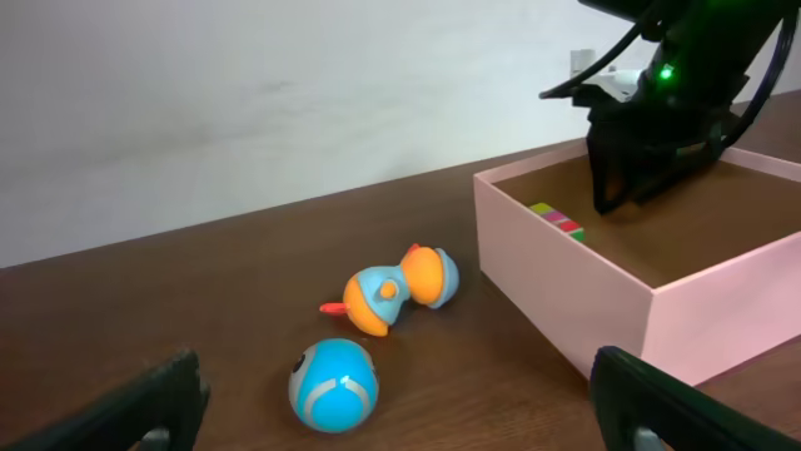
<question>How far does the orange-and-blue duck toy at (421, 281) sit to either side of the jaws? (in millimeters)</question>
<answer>Right: 17 mm</answer>
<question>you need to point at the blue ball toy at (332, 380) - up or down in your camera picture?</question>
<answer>Down</answer>
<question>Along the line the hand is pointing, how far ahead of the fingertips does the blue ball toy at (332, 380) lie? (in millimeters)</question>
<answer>111 mm</answer>
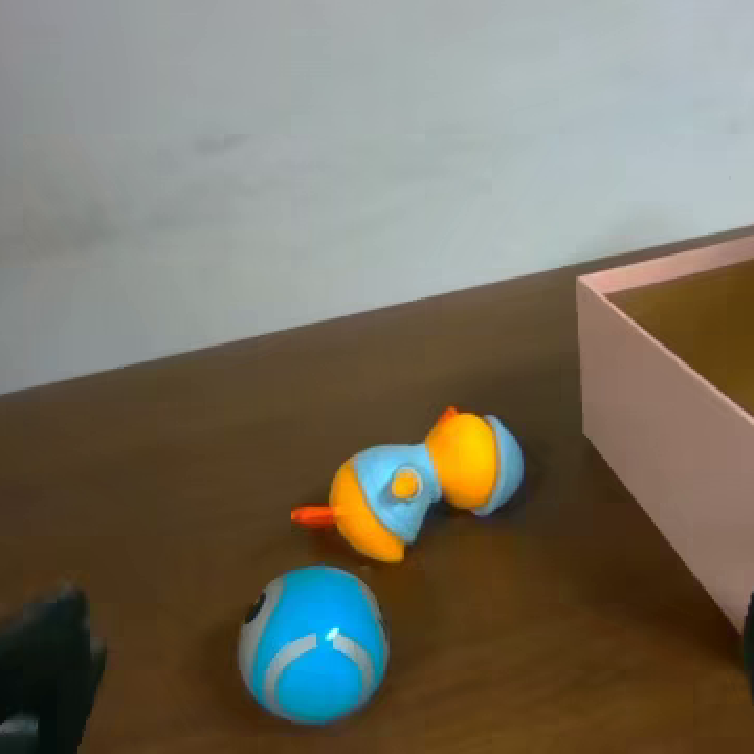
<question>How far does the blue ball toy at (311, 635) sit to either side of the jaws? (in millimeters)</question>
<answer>Left: 42 mm</answer>
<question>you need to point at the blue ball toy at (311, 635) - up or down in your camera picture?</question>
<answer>Down</answer>
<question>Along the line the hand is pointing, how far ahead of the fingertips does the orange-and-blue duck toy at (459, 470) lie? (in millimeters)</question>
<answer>220 mm</answer>
